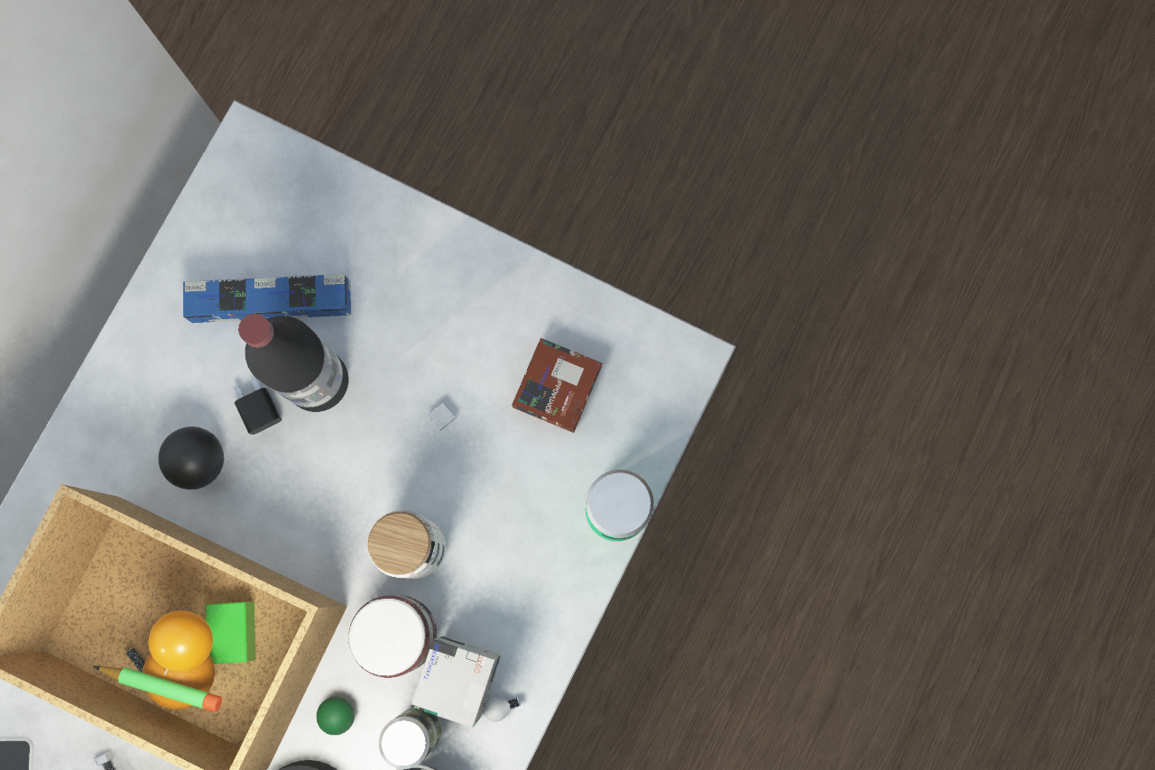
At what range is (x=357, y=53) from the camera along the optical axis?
223.5 cm

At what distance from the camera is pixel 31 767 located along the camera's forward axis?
1.453m

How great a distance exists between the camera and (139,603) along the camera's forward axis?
4.874 feet

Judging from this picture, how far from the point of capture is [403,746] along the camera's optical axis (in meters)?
1.333

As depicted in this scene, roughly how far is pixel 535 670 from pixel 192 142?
33.64 inches

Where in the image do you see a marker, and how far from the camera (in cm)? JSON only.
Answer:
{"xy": [163, 687], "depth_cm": 134.8}

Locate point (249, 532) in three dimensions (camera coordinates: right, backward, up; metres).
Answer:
(-0.382, -1.502, -0.172)

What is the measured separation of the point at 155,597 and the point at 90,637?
85 mm

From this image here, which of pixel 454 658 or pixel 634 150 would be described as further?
pixel 634 150

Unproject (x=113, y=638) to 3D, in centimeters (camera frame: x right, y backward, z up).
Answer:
(-53.3, -147.9, -29.2)

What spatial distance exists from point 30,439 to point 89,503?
0.435m

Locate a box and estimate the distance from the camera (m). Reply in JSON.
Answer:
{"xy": [456, 681], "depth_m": 1.358}

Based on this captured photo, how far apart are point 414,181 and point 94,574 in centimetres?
94.8

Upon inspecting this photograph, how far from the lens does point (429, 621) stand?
142.3 cm

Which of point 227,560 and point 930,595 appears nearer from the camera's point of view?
point 227,560

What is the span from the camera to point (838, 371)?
2145 mm

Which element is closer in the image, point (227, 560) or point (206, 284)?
point (227, 560)

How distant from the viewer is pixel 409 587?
58.72 inches

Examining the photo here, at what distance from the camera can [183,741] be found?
1.366 meters
